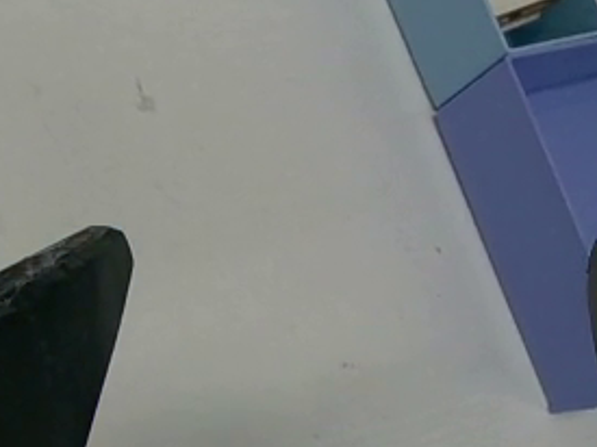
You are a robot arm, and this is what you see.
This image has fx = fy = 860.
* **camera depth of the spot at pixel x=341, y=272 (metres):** 0.402
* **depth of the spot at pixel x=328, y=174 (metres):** 0.414
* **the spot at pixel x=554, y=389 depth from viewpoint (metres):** 0.415
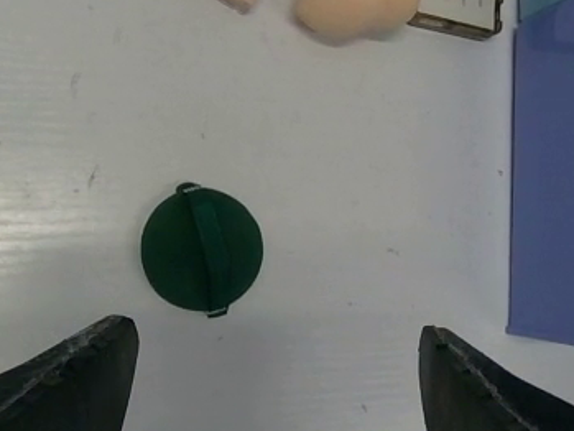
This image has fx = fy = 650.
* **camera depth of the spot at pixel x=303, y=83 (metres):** 0.305
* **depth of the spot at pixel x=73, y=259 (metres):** 0.264
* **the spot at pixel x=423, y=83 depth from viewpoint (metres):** 0.328
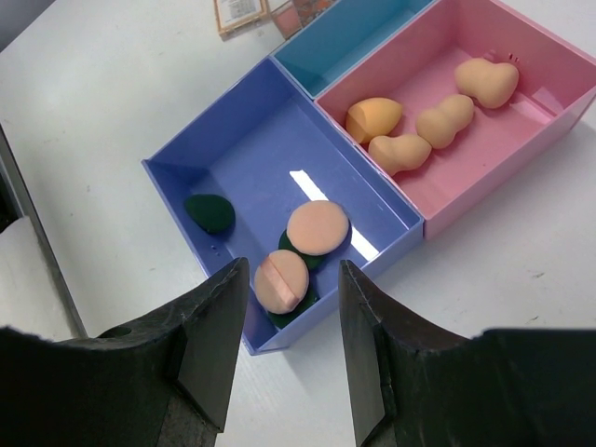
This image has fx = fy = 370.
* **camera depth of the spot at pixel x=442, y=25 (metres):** 0.343
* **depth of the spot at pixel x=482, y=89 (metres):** 0.324
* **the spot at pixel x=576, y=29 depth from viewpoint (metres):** 0.346
